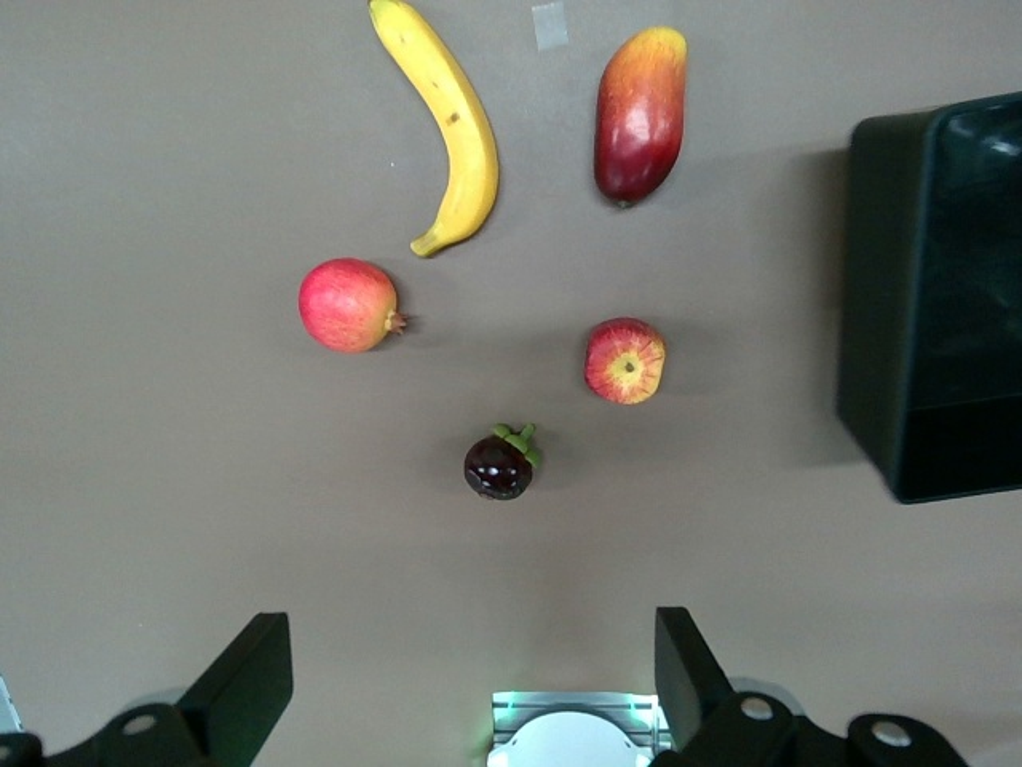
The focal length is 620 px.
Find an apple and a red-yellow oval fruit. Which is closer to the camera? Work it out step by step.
Apple: at (626, 350), depth ≈ 48.3 cm
Red-yellow oval fruit: at (641, 103), depth ≈ 42.7 cm
Compare the depths: 42.7 < 48.3
Closer: red-yellow oval fruit
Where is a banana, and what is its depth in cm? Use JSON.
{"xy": [406, 32], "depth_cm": 44.4}
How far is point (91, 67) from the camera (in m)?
0.498
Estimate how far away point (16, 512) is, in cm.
64.9
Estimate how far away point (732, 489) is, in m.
0.578
